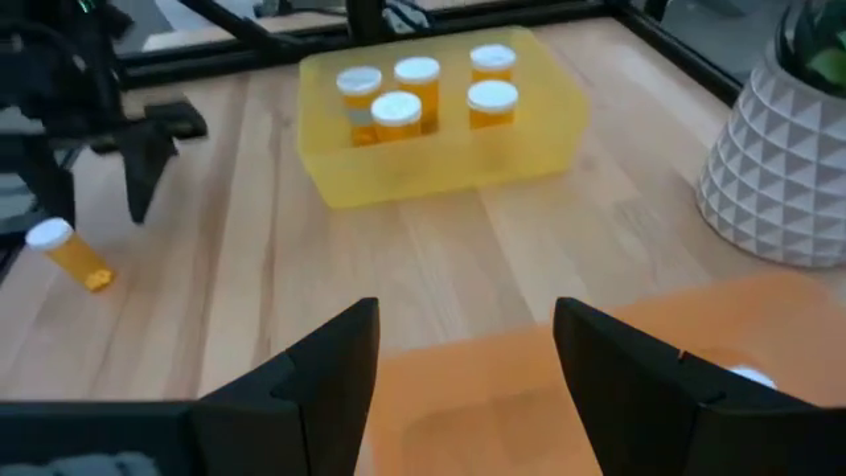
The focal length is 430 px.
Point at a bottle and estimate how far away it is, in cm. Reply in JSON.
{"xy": [492, 94], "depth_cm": 38.2}
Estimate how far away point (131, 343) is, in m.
0.314
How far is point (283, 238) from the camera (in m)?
0.375
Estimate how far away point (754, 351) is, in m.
0.280
